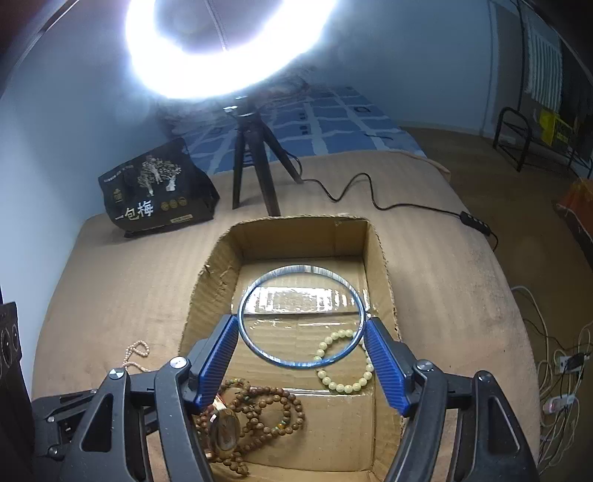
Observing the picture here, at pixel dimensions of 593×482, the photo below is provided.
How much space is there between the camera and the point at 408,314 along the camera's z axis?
8.75 inches

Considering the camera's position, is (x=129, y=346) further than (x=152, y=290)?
No

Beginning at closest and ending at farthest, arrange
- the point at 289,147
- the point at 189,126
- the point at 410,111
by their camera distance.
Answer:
the point at 289,147, the point at 189,126, the point at 410,111

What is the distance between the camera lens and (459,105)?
3.580ft

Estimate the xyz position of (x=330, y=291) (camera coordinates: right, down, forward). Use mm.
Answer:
(35, 37, 247)

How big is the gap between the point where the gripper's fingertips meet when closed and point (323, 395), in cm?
10.6

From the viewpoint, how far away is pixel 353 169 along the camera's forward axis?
0.410 m

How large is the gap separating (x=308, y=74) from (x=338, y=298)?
0.960 meters

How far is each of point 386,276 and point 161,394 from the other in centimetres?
18.2

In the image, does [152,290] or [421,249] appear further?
[152,290]

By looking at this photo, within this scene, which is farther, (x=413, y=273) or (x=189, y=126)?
(x=189, y=126)

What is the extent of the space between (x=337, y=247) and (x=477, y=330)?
0.650ft

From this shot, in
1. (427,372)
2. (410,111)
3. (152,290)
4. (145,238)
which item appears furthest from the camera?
(410,111)

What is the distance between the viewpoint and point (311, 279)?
0.259 meters

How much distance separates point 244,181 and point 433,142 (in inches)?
53.08

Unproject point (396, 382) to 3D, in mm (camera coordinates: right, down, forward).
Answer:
(36, 45, 68)

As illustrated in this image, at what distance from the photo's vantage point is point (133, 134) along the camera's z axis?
2.223 feet

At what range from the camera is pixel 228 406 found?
17.3 cm

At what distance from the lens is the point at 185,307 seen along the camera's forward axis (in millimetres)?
272

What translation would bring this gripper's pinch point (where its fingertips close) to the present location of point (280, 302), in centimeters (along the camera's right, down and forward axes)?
(-2.0, 1.3, 11.9)

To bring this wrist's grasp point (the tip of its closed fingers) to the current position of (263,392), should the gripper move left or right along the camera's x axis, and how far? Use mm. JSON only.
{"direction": "left", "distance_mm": 33}

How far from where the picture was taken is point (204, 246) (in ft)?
1.106

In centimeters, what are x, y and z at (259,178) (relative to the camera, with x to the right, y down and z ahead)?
(-5.2, -10.8, 29.5)

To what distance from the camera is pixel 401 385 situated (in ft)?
0.212

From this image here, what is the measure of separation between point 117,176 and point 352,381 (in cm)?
48.8

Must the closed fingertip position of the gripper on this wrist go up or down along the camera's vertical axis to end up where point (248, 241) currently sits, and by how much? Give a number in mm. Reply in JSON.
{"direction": "up", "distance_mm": 56}

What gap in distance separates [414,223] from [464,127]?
5.756 feet
